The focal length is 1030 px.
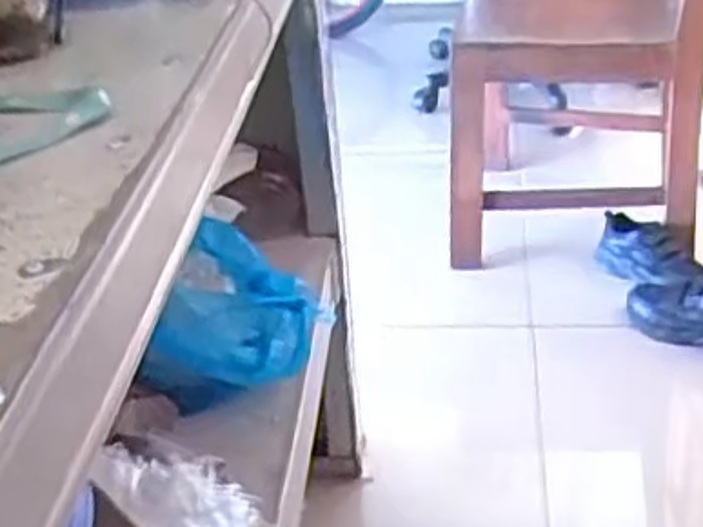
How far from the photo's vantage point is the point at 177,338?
942 mm

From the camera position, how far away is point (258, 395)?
98.5 cm

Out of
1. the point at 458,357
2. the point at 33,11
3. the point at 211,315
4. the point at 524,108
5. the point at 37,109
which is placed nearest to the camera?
the point at 37,109

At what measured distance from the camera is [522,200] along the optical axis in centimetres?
179.0

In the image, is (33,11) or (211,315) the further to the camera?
(211,315)

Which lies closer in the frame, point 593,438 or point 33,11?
point 33,11

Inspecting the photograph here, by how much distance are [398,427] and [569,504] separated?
1.258 ft

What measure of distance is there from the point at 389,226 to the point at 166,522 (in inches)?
45.45

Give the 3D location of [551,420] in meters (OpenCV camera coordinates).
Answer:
(0.373, 0.291, 1.909)

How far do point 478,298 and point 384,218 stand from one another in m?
0.228

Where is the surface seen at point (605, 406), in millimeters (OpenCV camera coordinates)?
(466, 260, 1866)

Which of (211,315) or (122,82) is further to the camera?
(211,315)

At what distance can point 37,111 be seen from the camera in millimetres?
615

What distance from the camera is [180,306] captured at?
3.061ft

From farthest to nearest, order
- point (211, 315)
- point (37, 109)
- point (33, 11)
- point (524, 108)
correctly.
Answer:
point (524, 108) → point (211, 315) → point (33, 11) → point (37, 109)

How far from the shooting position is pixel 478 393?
186.7 centimetres

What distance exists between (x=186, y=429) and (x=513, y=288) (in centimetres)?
106.3

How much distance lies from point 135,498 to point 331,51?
2.223m

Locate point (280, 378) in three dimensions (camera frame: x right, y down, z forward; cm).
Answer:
(-6.6, 10.9, 99.6)

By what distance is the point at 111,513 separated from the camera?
2.060 ft

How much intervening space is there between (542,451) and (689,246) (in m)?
0.498

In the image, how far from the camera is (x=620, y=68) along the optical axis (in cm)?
175.9

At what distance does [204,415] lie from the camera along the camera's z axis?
38.48 inches
